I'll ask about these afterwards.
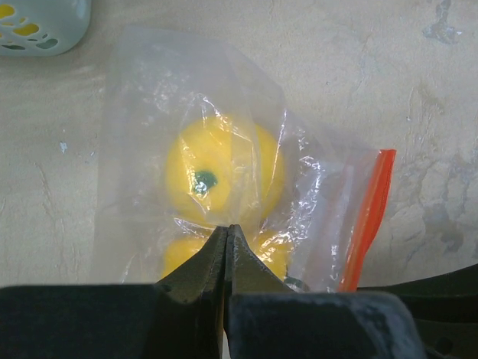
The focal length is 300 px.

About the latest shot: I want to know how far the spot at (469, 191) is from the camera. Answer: 0.264 m
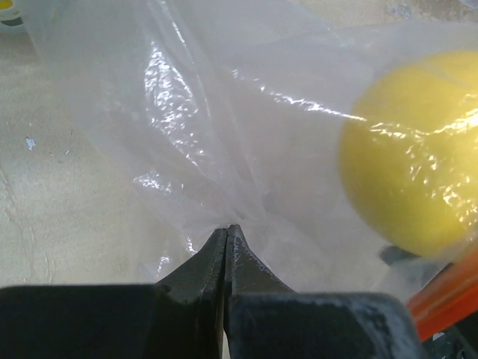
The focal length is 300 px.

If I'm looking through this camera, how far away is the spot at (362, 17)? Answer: 0.283 m
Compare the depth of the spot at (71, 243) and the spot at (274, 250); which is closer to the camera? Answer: the spot at (71, 243)
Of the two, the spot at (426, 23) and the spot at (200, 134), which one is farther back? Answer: the spot at (426, 23)
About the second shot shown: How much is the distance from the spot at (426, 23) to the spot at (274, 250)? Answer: 0.287 m
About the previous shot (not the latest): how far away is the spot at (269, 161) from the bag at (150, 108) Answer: 0.110 m
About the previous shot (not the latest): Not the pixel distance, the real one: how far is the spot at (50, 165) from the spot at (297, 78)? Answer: 0.214 m
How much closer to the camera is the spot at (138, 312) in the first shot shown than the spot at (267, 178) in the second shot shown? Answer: 0.231 m
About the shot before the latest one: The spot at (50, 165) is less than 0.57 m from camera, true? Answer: yes
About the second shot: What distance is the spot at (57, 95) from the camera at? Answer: 0.207 m
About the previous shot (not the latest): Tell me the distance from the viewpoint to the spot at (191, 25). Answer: 0.247 m
